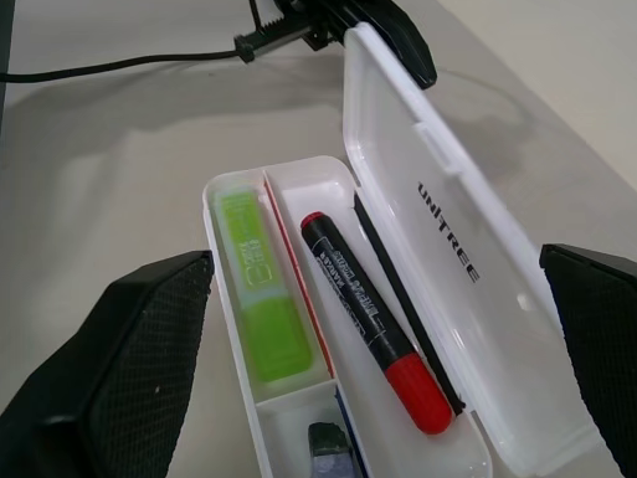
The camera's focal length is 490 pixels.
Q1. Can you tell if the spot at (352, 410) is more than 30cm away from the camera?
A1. No.

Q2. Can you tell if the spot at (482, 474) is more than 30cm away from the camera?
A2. No.

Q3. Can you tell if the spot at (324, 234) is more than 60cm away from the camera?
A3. No.

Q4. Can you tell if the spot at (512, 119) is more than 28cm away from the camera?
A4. Yes.

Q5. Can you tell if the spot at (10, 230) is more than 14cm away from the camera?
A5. Yes.

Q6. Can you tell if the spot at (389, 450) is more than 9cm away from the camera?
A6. Yes.

